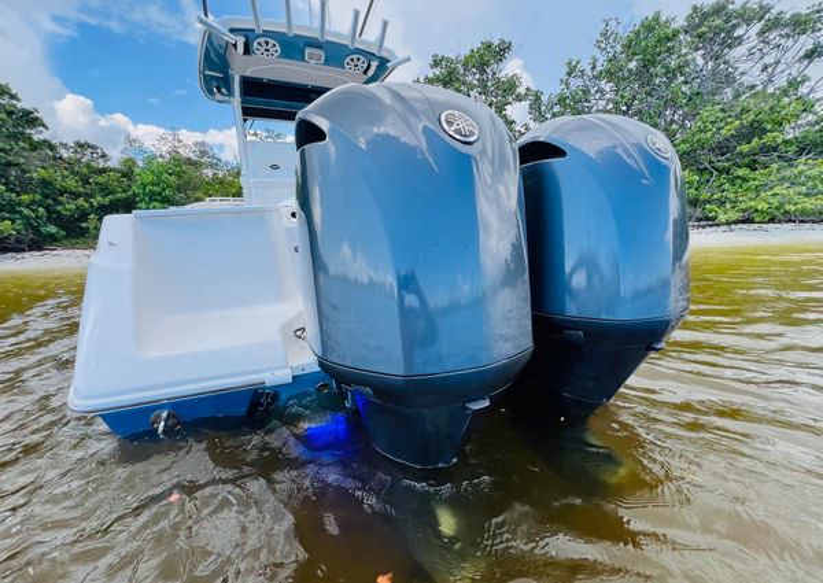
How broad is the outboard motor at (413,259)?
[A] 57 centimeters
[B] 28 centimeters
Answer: [A] 57 centimeters
